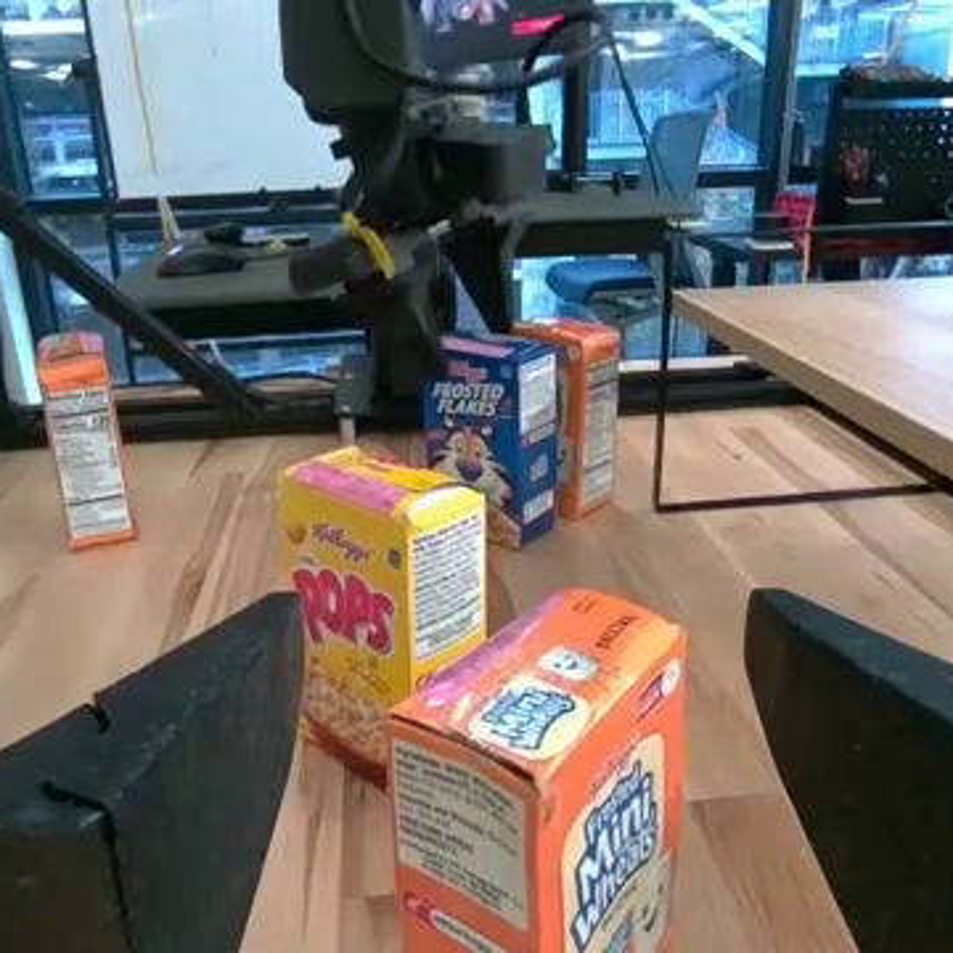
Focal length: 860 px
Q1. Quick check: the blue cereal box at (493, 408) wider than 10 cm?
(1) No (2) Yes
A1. (1)

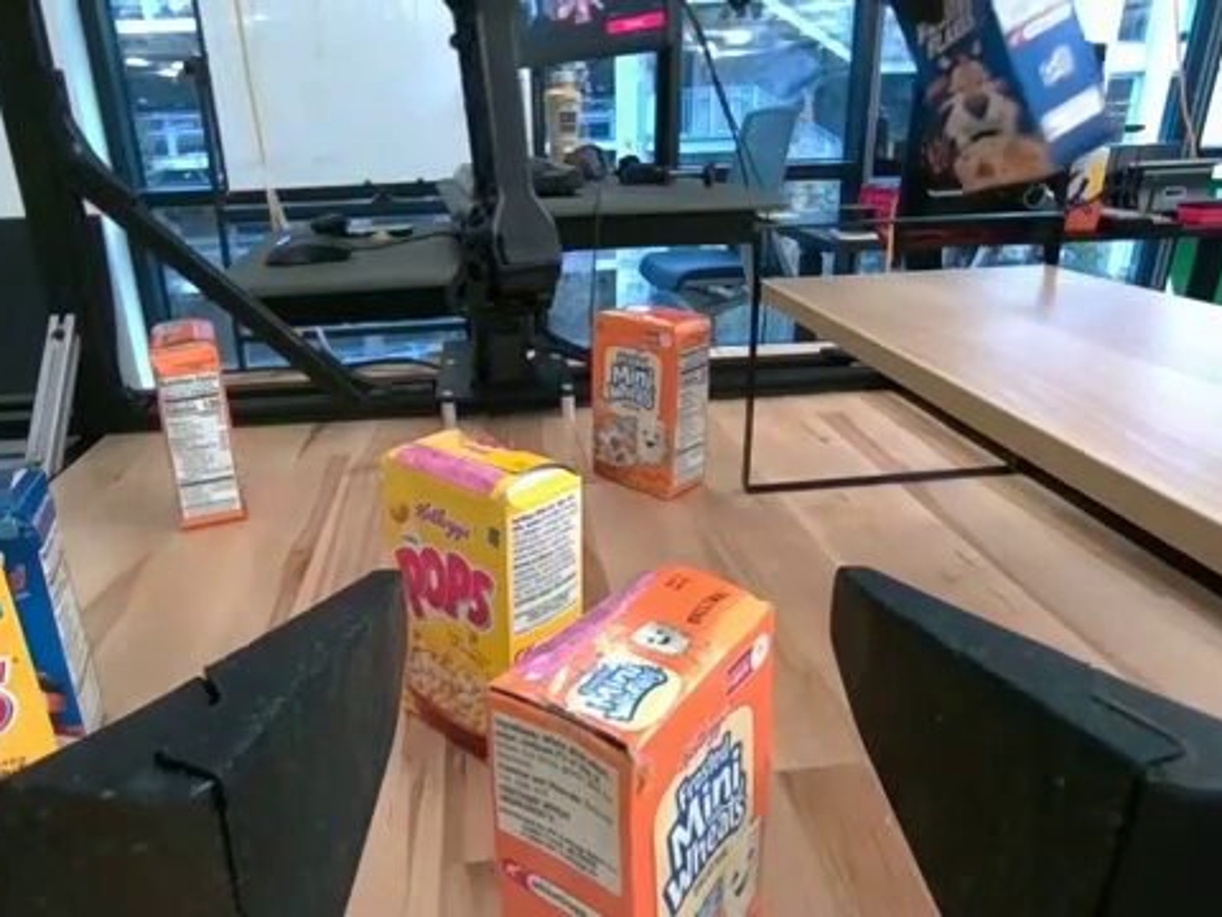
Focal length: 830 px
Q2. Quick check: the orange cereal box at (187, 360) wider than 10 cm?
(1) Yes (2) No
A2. (2)

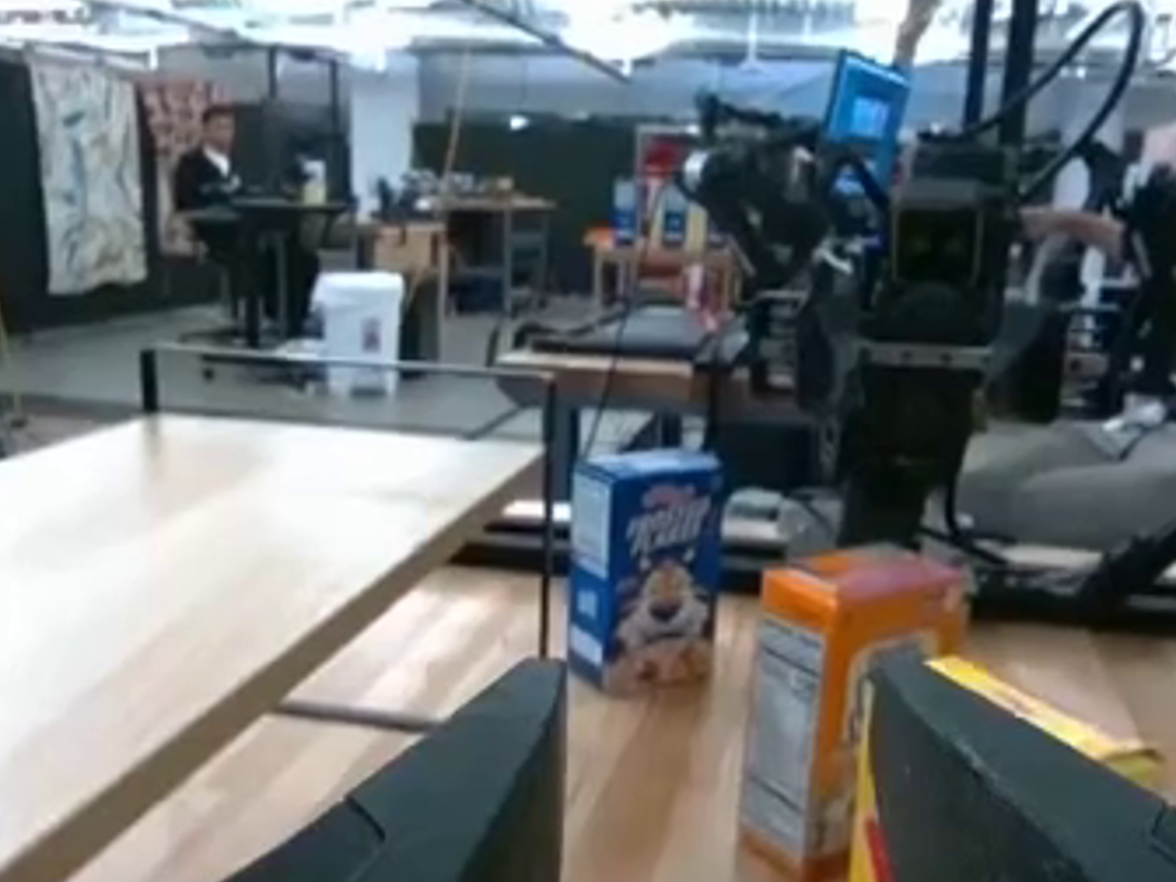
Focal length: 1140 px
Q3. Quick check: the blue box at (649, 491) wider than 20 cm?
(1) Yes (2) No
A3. (2)

